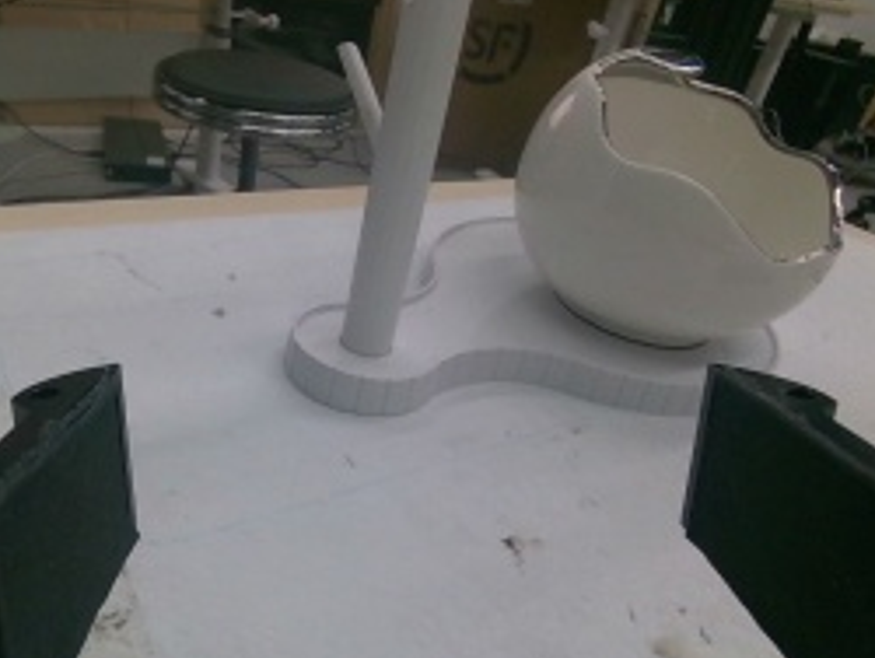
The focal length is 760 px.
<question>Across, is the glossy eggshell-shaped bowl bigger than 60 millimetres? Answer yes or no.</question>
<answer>yes</answer>
